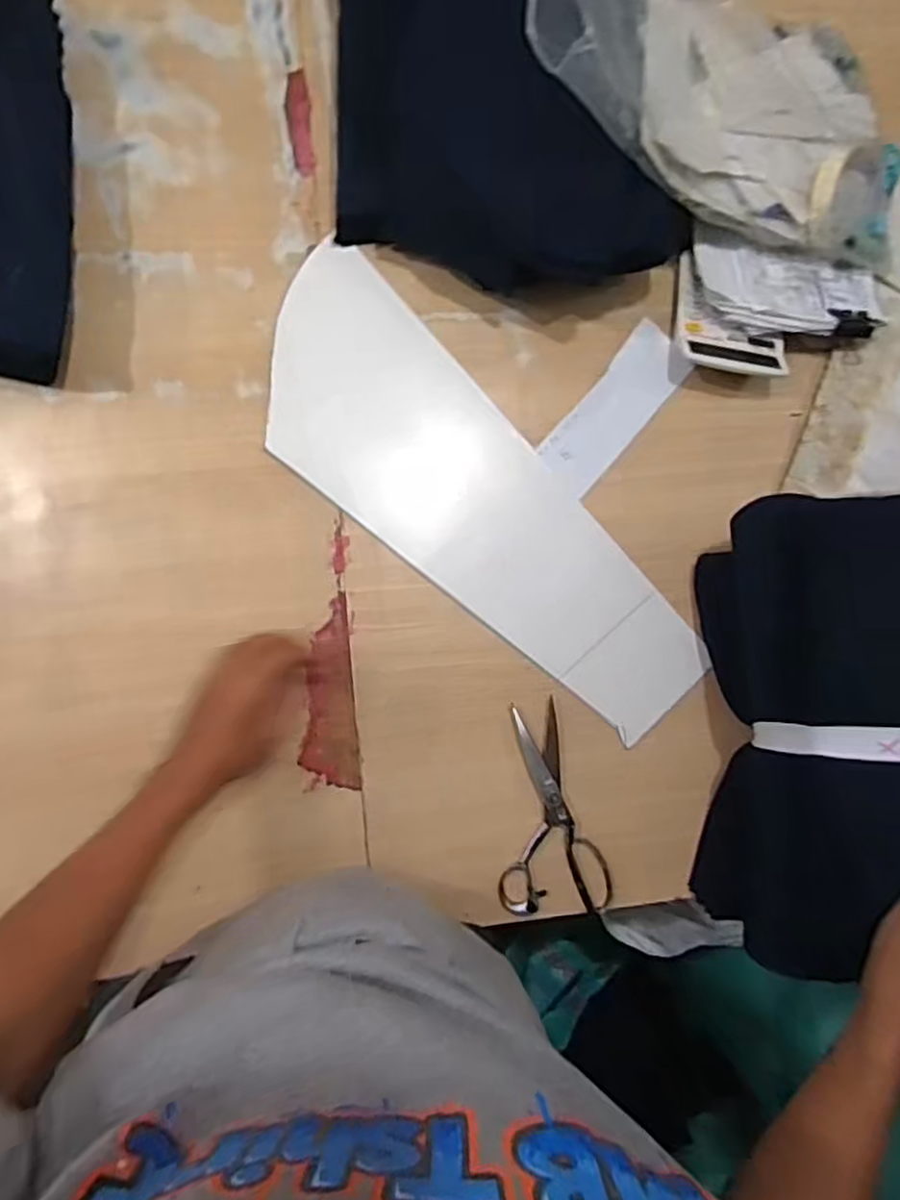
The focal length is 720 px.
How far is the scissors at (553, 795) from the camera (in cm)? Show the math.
Edges: (516, 707), (520, 918)
True size parallel to the image plane ≈ 21.0 cm
Size in pixels = sqrt((520 - 516)^2 + (918 - 707)^2) = 211 px
Depth = focal length * true size / size in pixels = 720 * 21.0 / 211 = 71.7 cm
